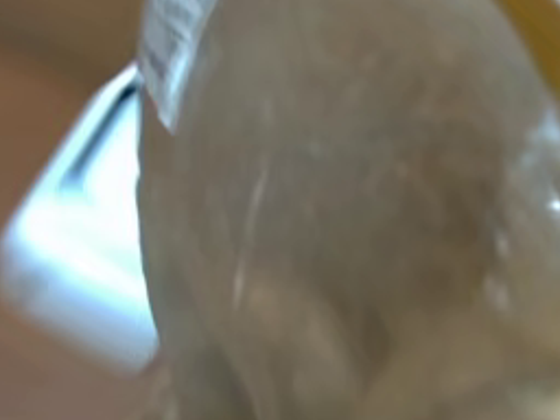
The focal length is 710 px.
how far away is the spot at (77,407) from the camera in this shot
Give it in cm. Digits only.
37.0
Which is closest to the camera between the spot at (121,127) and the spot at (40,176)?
spot at (121,127)
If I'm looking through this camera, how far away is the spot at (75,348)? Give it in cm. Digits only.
38.4
